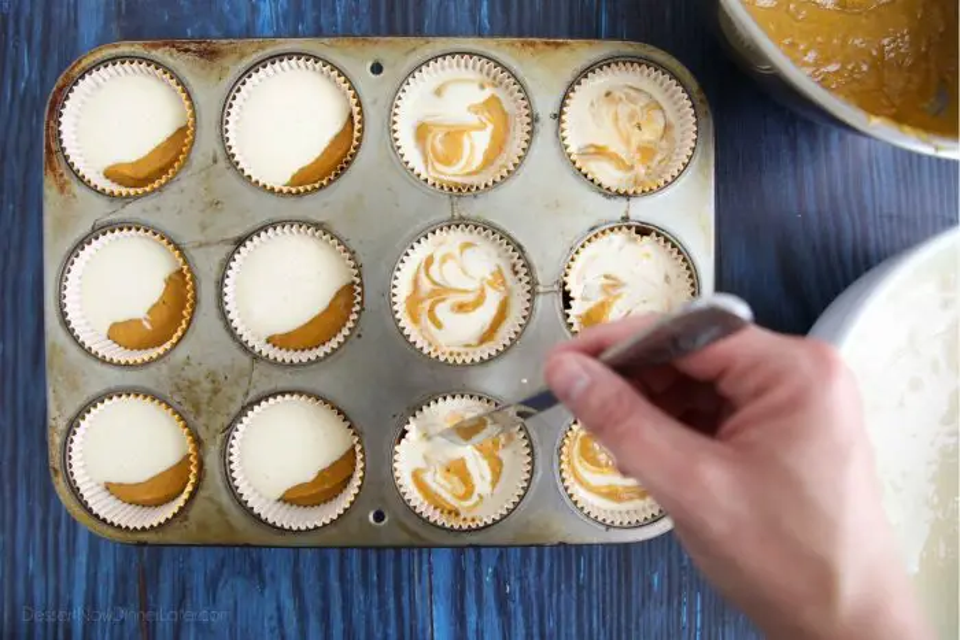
Measure the width of the metal muffin pan from the image. Report lengths in millimetres.
370 millimetres

Measure the width of the white paper cupcake liner @ (451, 73) from the image. Report lengths in millimetres.
77 millimetres

What's the depth to the white paper cupcake liner @ (451, 73)? Report lengths in millimetres.
548 millimetres

Compute the depth of the metal muffin pan in camera coordinates. Report lengths in millimetres.
539 millimetres

